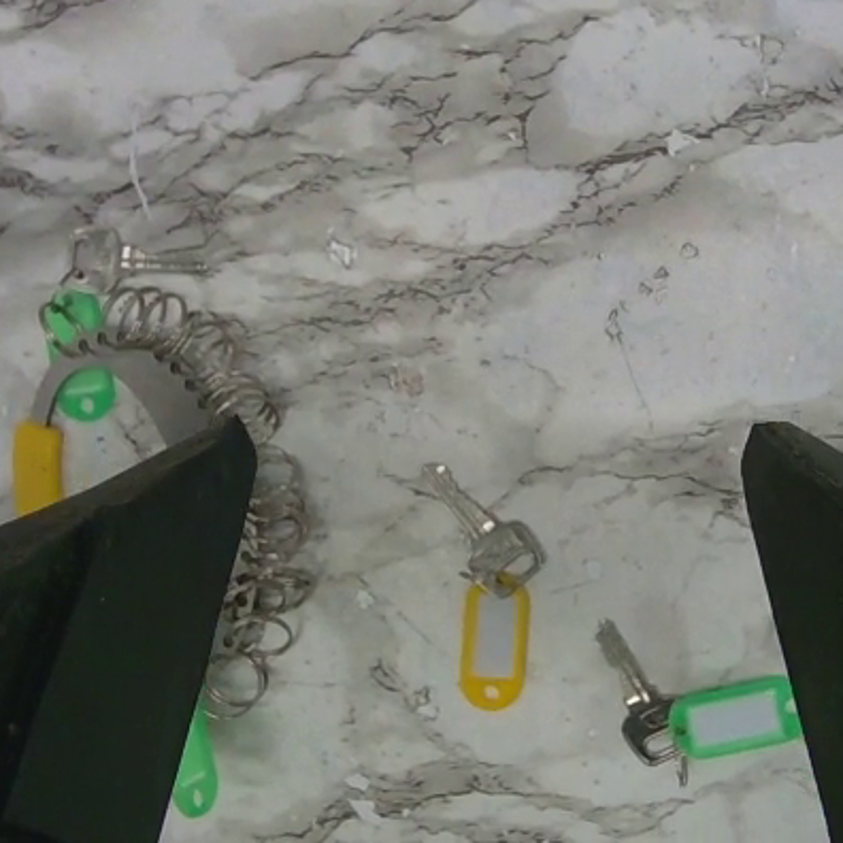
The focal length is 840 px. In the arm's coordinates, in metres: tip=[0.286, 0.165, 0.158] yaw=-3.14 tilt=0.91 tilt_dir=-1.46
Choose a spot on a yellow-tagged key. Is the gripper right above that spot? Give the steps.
Yellow-tagged key: pixel (494, 656)
Where the gripper would land: (564, 396)
Offset right in the picture ~ -0.025 m
Offset up in the picture ~ -0.093 m
Picture right, in the arm's axes = (cos(yaw), sin(yaw)) = (cos(-3.14), sin(-3.14)) = (-1.000, -0.002)
Picture up, in the arm's axes = (-sin(yaw), cos(yaw)) = (0.002, -1.000)
Move = offset right * picture right + offset up * picture up = -0.025 * (-1.000, -0.002) + (-0.093) * (0.002, -1.000) = (0.025, 0.093) m
Target = tip + move = (0.286, 0.165) + (0.025, 0.093) = (0.311, 0.258) m
Length of the move = sqrt(0.025**2 + 0.093**2) = 0.096 m
Lined up (within 0.02 m)? 0.096 >= 0.02, so no
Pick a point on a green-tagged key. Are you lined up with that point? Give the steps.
Green-tagged key: pixel (746, 716)
Where the gripper would land: (564, 396)
Offset right in the picture ~ 0.062 m
Offset up in the picture ~ -0.110 m
Picture right, in the arm's axes = (cos(yaw), sin(yaw)) = (cos(-3.14), sin(-3.14)) = (-1.000, -0.002)
Picture up, in the arm's axes = (-sin(yaw), cos(yaw)) = (0.002, -1.000)
Move = offset right * picture right + offset up * picture up = 0.062 * (-1.000, -0.002) + (-0.110) * (0.002, -1.000) = (-0.062, 0.110) m
Target = tip + move = (0.286, 0.165) + (-0.062, 0.110) = (0.224, 0.275) m
Length of the move = sqrt((-0.062)**2 + 0.110**2) = 0.126 m
Lined up (within 0.02 m)? 0.126 >= 0.02, so no
